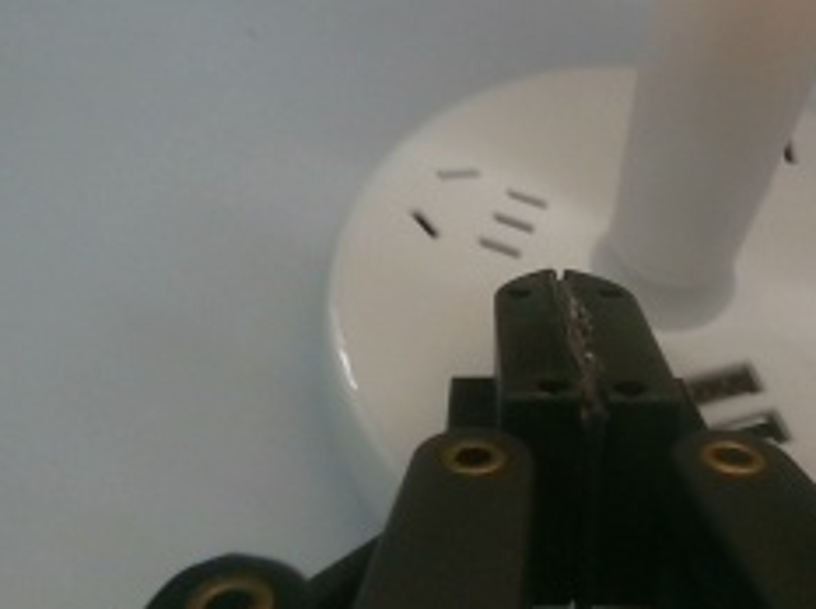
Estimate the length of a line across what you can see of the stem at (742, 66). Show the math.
True span ~ 2.0 cm
Edges: (654, 28), (808, 95)
Span in pixels = sqrt((808 - 654)**2 + (95 - 28)**2) = 168 px
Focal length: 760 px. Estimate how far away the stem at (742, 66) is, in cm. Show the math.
Depth = focal length * true span / span in pixels = 760 * 2.0 / 168 = 9.0 cm
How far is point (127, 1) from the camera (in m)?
0.221
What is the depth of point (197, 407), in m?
0.147
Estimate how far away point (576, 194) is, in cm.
14.1
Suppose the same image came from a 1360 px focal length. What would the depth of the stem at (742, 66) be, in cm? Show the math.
Depth = focal length * true span / span in pixels = 1360 * 2.0 / 168 = 16.2 cm
